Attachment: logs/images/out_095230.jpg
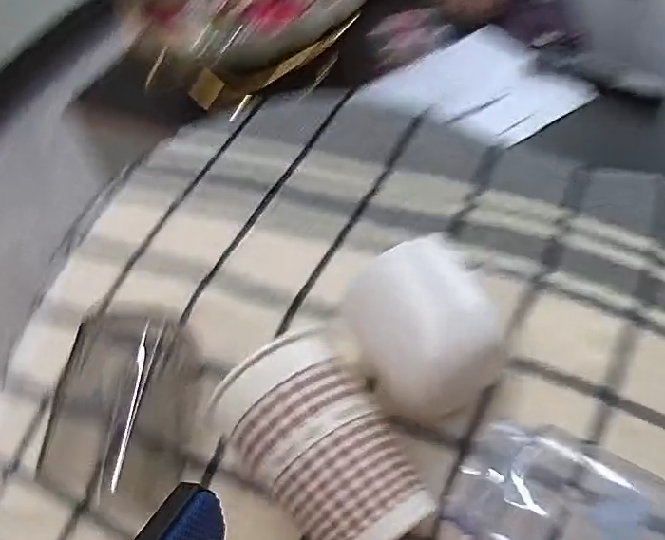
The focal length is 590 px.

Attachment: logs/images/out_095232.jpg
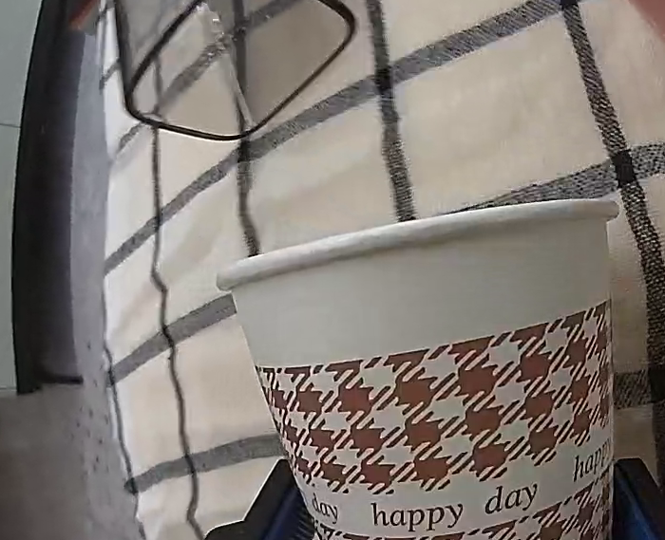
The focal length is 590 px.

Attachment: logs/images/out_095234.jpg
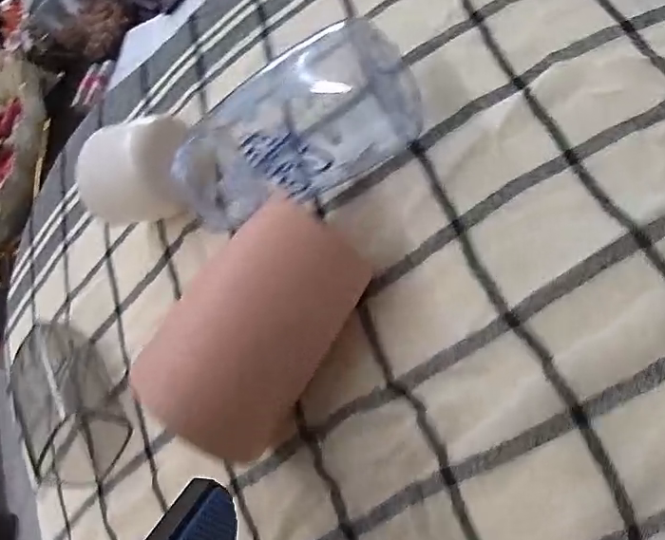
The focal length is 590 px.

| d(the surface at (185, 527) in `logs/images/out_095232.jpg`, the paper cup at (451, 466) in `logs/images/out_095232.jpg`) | 18.6 cm |
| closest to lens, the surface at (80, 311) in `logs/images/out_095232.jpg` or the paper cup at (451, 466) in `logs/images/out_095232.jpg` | the paper cup at (451, 466) in `logs/images/out_095232.jpg` |
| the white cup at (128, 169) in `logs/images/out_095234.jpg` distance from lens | 33.5 cm |
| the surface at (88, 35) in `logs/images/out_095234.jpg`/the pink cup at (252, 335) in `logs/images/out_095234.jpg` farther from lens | the surface at (88, 35) in `logs/images/out_095234.jpg` |
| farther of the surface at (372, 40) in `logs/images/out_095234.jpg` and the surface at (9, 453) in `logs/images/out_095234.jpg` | the surface at (9, 453) in `logs/images/out_095234.jpg` |
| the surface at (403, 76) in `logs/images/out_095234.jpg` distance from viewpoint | 26.1 cm |
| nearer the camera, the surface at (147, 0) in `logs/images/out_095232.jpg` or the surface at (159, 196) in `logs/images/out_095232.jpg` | the surface at (147, 0) in `logs/images/out_095232.jpg` |
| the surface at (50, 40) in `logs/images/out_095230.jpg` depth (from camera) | 145.4 cm |
